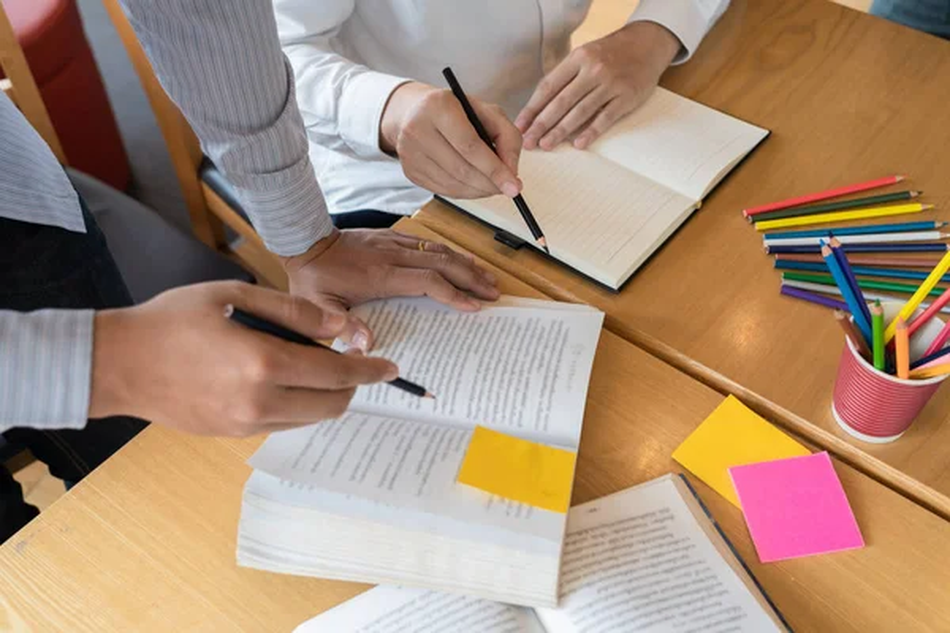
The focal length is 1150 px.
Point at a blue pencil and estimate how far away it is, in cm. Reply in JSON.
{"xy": [858, 230], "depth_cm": 99.8}
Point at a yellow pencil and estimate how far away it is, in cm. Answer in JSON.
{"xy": [843, 216], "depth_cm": 101.7}
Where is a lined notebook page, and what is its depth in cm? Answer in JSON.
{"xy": [589, 212], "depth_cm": 104.2}
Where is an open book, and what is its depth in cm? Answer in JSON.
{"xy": [418, 456], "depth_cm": 84.8}
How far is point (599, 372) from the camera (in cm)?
93.8
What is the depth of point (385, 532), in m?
0.81
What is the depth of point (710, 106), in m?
1.17
